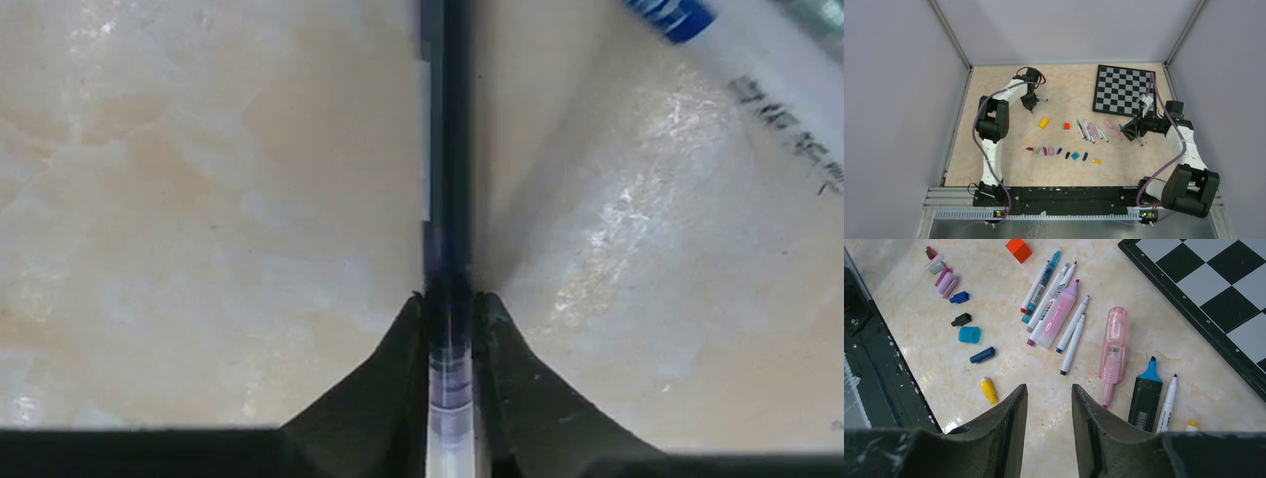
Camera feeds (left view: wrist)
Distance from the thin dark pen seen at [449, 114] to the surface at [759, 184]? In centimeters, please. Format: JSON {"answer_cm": 5.9}
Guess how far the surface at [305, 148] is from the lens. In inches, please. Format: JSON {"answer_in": 5.4}
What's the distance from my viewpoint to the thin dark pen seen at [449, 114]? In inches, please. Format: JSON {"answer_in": 5.1}
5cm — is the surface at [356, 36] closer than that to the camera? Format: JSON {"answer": false}
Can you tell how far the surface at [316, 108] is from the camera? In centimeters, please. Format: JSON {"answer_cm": 13.3}
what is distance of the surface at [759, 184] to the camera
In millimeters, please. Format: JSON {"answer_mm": 134}
